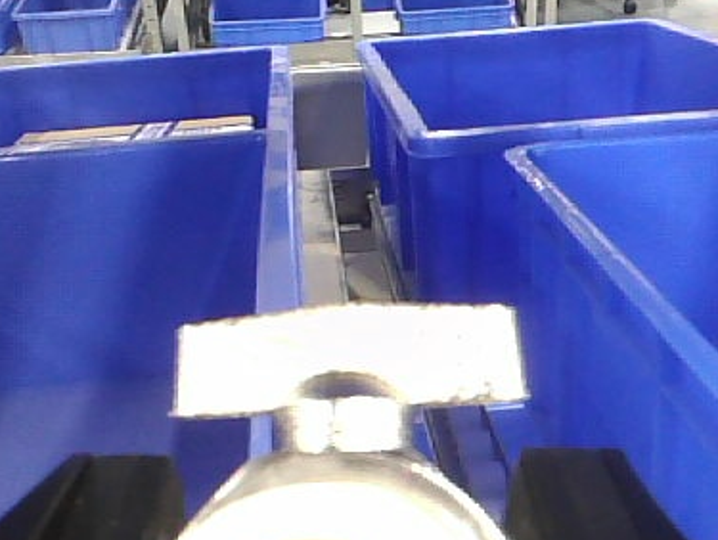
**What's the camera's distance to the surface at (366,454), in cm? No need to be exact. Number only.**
11

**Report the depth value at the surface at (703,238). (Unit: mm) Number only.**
642

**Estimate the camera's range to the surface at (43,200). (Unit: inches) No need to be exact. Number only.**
24

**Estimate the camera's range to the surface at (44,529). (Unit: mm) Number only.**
95

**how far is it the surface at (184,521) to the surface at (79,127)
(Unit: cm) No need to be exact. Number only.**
104

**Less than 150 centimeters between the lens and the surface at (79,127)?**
yes

